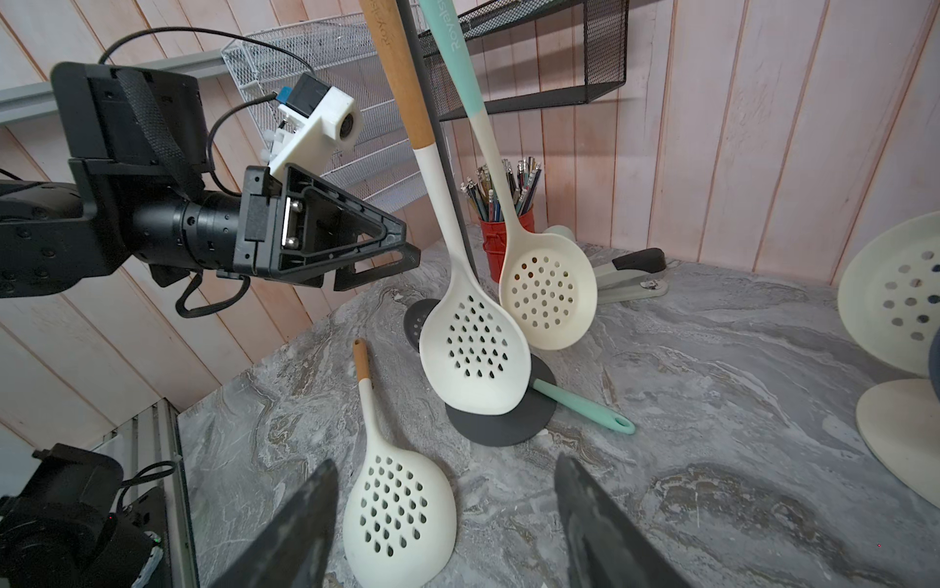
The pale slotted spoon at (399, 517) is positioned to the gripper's left.
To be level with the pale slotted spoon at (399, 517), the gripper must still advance 4.6 inches.
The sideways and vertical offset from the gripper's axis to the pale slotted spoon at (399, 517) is 1.9 inches to the left and 8.6 inches down.
